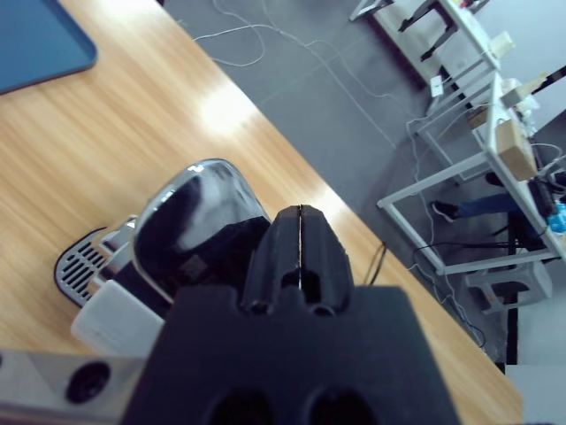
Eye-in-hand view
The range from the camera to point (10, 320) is 0.2m.
